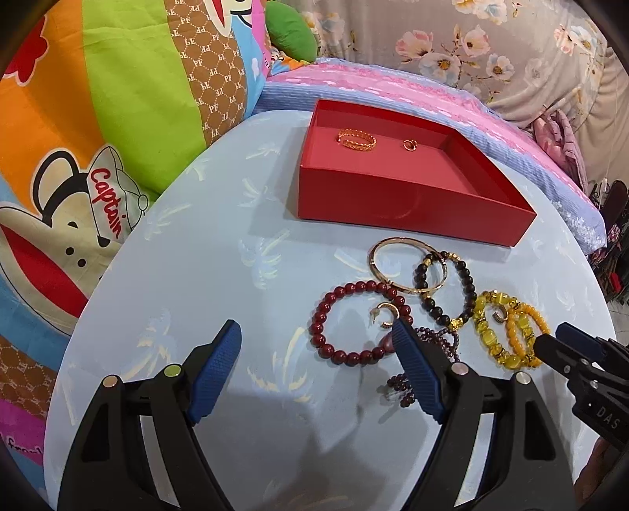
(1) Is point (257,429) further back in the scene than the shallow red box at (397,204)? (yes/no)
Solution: No
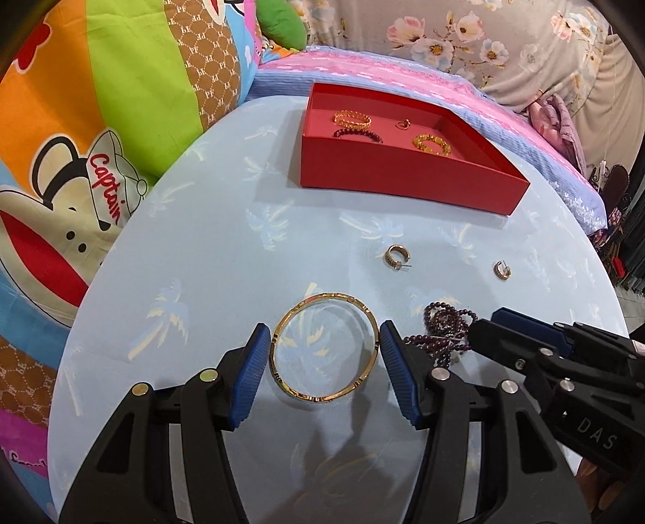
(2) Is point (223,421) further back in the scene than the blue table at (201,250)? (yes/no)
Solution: No
